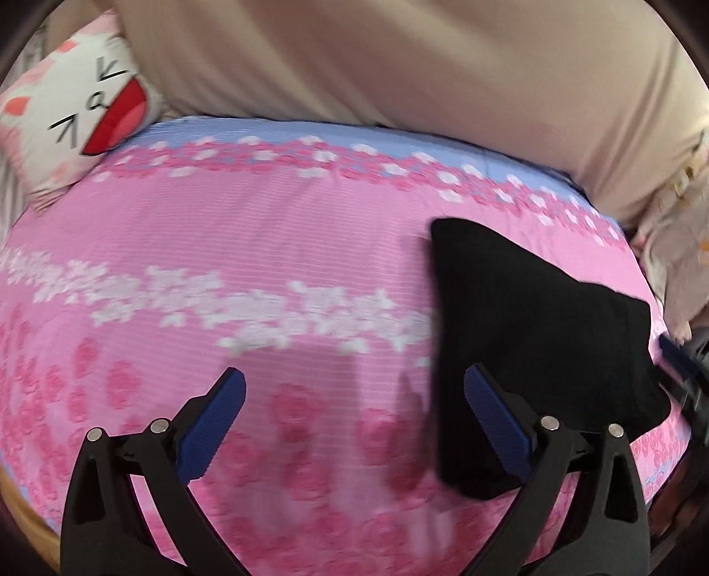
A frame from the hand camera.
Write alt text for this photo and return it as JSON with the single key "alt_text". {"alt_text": "Two gripper fingers with blue pads above a bed with a pink flowered sheet, a black cloth and a cushion with a smiling face."}
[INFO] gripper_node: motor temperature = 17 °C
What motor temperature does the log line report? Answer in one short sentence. The log line reports a motor temperature of 17 °C.
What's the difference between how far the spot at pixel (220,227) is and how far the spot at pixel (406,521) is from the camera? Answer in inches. 5.1
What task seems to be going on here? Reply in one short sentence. A robot or hand-held gripper seems to be handling a piece of black cloth on a bed, perhaps to fold it.
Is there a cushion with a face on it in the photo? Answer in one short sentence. Yes, there is a cushion with a face on it at the upper left.
